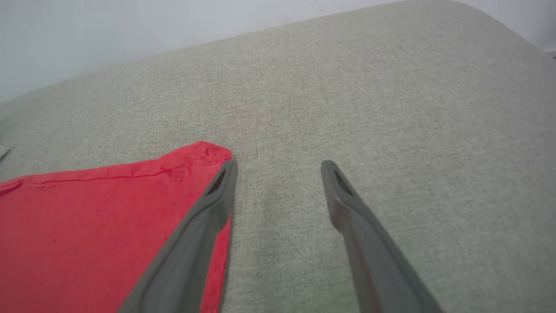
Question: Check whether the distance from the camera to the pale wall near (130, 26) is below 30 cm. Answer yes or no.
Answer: no

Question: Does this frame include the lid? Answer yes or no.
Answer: no

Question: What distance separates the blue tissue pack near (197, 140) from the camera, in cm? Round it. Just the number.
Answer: can't see any blue tissue pack

